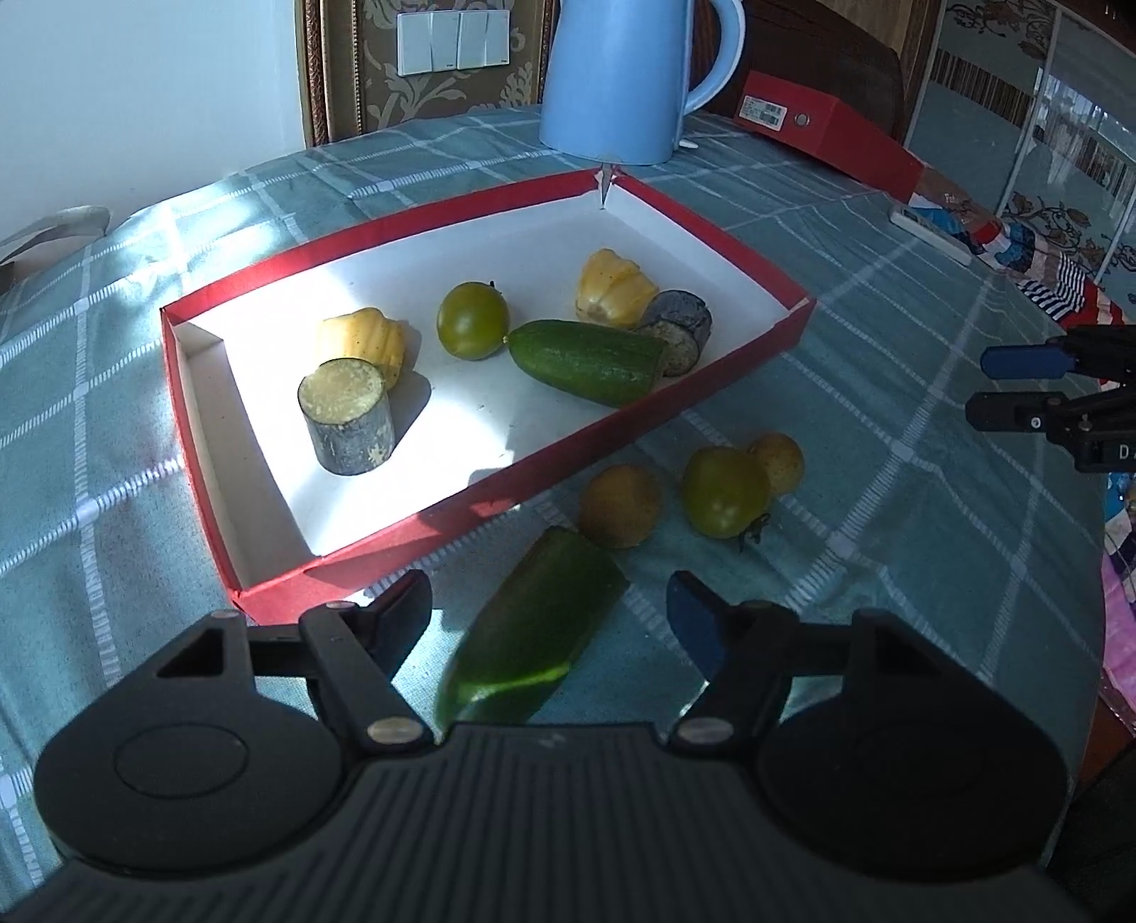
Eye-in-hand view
1. A slot cut to match the width of the red box located at (799, 116) is used for the green tomato located at (475, 312). Is the slot too wide or too narrow for it?
too wide
2. Reading the photo row by row from the top, which of the green tomato located at (475, 312) or the blue kettle would you reach first?
the blue kettle
3. A slot cut to match the width of the red box located at (799, 116) is used for the green tomato located at (475, 312). Is the slot too wide or too narrow for it?
too wide
4. Scanning the photo from top to bottom, do you reach the blue kettle before the green tomato located at (475, 312)?
yes
5. If you kept only the pixel columns with index below width / 2, would the red box located at (799, 116) still be visible?
no
